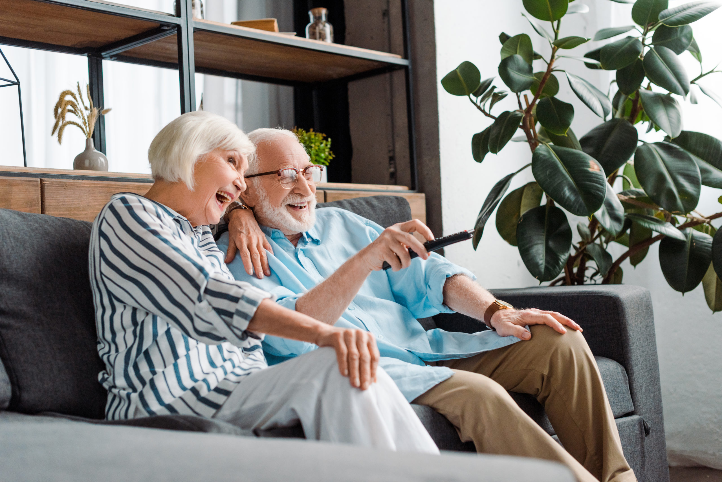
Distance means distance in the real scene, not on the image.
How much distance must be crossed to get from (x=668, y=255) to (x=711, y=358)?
64cm

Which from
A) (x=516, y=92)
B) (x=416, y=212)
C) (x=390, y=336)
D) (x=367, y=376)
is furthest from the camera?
(x=416, y=212)

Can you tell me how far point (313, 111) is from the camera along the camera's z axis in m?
2.94

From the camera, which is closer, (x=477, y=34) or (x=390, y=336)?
(x=390, y=336)

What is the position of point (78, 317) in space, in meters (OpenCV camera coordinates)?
(-0.57, 0.15, 1.27)

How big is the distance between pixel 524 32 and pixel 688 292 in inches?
55.0

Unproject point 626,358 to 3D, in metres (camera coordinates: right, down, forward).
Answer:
(0.70, 0.31, 1.66)

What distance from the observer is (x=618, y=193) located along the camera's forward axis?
232 cm

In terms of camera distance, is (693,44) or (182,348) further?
(693,44)

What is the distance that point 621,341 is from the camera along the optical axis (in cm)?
166

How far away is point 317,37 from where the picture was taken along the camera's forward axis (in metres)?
2.50

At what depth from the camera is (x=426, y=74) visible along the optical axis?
8.61 ft

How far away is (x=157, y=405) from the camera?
3.67 ft

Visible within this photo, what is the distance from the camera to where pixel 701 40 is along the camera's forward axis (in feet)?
8.41

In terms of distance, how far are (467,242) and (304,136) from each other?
0.85 m

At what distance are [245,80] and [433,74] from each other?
0.83m

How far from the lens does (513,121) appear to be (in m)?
2.15

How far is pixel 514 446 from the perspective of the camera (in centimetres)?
118

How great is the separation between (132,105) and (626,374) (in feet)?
6.86

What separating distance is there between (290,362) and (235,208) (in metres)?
0.78

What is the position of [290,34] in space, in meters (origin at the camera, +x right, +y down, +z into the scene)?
(-0.26, -0.75, 2.30)

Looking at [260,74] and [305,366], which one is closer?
[305,366]

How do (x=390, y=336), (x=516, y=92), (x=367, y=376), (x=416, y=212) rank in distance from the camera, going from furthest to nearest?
(x=416, y=212), (x=516, y=92), (x=390, y=336), (x=367, y=376)
